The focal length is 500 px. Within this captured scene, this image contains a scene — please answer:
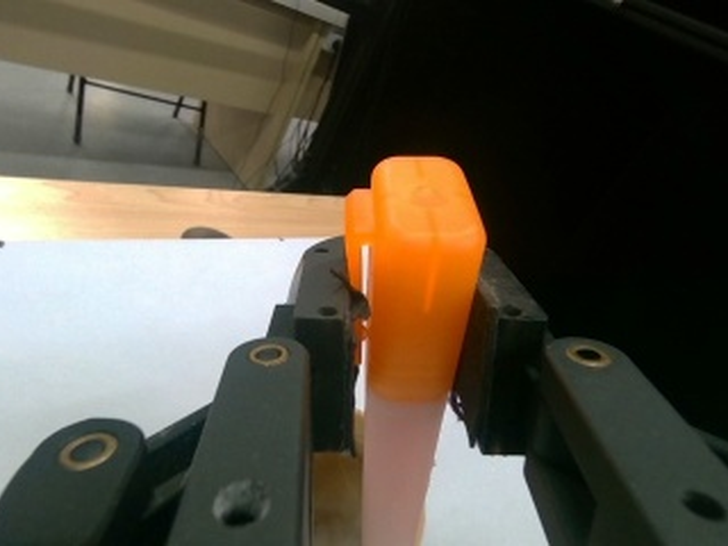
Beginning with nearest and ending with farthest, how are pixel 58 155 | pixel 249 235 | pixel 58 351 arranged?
1. pixel 58 351
2. pixel 249 235
3. pixel 58 155

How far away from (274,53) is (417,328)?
164.7cm

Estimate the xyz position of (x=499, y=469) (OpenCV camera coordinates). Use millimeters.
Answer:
(86, 126, 319)

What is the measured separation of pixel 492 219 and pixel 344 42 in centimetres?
67.3

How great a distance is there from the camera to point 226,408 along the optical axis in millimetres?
60

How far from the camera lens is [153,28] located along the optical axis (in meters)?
1.320

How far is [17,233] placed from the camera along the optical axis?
314 mm

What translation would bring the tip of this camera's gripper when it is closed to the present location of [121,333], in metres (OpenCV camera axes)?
(-0.139, 0.031, 0.154)

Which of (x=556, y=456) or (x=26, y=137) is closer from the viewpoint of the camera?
(x=556, y=456)

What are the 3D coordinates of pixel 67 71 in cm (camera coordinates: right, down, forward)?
(-79.3, -53.8, 128.0)

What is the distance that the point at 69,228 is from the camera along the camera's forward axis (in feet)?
1.112

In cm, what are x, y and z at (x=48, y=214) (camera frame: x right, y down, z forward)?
(-22.3, -4.1, 34.0)

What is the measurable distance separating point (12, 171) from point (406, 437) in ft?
5.510

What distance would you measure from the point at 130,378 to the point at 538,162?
101.7 cm

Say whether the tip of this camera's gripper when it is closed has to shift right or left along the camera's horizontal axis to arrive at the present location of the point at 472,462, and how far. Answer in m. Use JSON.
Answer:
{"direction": "right", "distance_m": 0.062}

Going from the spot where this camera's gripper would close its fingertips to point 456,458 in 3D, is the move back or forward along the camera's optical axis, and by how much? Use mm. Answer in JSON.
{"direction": "forward", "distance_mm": 196}

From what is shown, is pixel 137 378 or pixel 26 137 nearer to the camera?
pixel 137 378

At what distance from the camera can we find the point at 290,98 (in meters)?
1.651

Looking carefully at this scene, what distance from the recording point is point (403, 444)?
11.3 cm

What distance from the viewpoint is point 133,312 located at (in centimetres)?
28.0

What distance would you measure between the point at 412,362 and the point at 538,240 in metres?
1.069

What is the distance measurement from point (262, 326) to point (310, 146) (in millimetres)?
1254

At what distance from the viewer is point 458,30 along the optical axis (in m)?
1.180

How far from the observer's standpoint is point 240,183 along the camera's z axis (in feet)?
6.372

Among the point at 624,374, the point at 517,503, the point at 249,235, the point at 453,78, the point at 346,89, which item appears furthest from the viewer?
the point at 346,89

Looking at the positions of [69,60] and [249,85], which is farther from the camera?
[249,85]

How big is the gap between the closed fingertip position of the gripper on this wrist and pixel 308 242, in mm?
327
